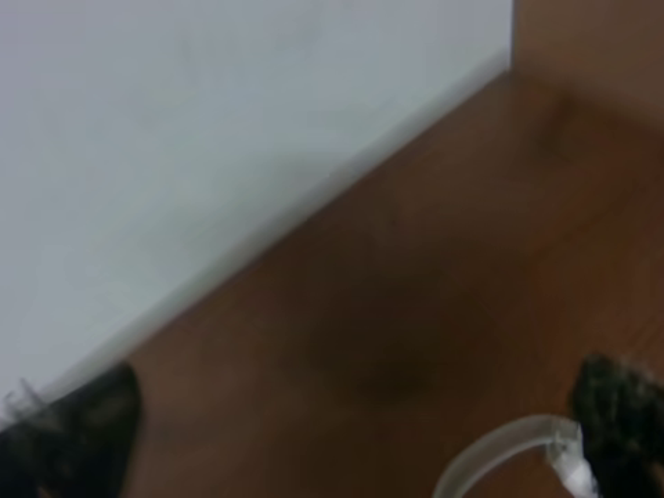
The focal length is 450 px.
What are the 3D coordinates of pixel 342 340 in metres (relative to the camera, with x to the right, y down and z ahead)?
(0.007, 0.057, 0.279)

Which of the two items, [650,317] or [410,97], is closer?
[650,317]

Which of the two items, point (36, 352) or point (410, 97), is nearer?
point (36, 352)

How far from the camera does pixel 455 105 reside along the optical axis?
1.235ft

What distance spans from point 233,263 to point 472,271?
171 millimetres

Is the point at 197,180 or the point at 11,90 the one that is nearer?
the point at 11,90

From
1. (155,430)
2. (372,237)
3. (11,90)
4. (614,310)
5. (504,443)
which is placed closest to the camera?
(11,90)

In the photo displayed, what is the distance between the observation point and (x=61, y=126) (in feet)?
0.725

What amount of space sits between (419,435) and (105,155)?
223 mm

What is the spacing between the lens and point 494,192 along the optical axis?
31.3cm

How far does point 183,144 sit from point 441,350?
0.631 ft

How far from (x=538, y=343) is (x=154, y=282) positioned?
245 mm

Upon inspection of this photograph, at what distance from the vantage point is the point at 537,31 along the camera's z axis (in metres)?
0.347

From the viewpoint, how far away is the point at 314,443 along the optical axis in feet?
0.813

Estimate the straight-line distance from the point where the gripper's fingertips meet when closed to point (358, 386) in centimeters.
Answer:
17.1

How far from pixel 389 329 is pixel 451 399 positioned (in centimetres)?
5.5

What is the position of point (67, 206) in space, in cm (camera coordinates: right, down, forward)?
(-14.2, -2.3, 24.4)

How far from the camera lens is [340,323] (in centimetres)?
28.6

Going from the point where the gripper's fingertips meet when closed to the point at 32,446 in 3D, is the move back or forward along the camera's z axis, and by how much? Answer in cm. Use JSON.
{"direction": "back", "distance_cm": 2.8}

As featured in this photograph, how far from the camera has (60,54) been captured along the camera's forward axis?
204 mm

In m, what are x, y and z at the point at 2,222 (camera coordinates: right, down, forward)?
(-0.166, -0.014, 0.230)

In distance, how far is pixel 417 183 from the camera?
0.337m

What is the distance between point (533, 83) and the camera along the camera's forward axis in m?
0.368

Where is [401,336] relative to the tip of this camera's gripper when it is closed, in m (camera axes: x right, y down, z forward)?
(0.039, 0.019, 0.175)

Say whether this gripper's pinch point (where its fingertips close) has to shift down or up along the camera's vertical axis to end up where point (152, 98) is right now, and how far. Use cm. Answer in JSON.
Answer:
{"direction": "up", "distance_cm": 11.4}

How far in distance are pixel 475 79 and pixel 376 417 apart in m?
0.292

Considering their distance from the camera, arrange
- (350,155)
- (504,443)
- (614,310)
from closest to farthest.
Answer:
(504,443), (614,310), (350,155)
